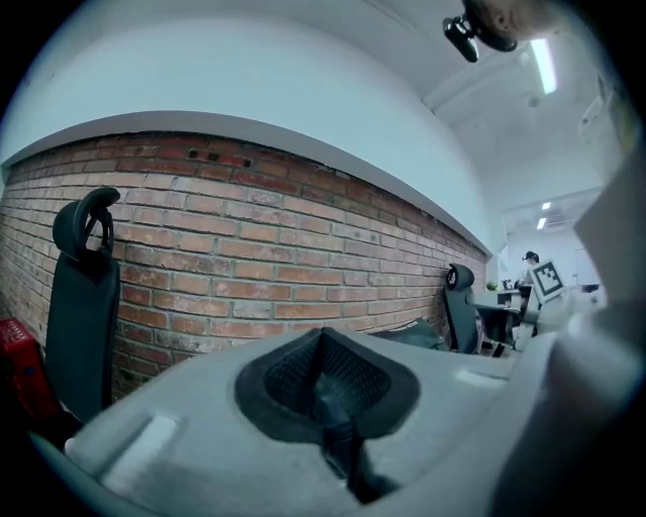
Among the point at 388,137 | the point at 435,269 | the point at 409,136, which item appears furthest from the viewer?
the point at 435,269

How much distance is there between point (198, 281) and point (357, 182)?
0.69 metres

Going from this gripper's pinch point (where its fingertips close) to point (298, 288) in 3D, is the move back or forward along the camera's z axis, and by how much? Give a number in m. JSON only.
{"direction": "forward", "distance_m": 0.364}

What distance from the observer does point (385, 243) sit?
0.66 metres

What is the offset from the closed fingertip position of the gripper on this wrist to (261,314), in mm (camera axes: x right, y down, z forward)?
(-190, 118, 309)

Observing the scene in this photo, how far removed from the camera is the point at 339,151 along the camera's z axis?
0.44 meters

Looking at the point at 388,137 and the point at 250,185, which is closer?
the point at 250,185

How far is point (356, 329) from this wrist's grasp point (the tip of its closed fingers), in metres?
0.52

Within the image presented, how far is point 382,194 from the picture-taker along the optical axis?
0.68 meters

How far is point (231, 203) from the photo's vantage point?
40.8 centimetres

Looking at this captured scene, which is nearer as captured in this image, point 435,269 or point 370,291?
point 370,291

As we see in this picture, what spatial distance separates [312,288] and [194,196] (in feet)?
1.55

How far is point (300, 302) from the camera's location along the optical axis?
473 millimetres

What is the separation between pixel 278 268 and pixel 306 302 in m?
0.14

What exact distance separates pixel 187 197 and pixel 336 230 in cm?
50.6

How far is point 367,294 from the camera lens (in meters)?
0.59

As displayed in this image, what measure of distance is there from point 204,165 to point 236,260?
0.33m

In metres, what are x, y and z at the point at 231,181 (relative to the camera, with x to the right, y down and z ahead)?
(-0.288, -0.239, 0.409)

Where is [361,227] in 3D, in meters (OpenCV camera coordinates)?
(0.158, -0.120, 0.606)

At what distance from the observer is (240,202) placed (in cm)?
41.9

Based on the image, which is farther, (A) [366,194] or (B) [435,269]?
(B) [435,269]

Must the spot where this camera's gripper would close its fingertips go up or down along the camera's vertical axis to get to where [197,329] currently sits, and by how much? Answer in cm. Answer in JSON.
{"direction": "down", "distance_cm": 15.3}

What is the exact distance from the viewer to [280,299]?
0.45 metres

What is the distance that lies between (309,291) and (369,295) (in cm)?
26.2

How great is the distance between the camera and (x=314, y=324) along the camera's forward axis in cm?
48.5

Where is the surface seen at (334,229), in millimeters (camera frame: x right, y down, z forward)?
(41, -100, 550)

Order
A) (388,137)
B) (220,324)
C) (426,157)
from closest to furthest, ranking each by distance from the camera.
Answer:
(220,324) < (388,137) < (426,157)
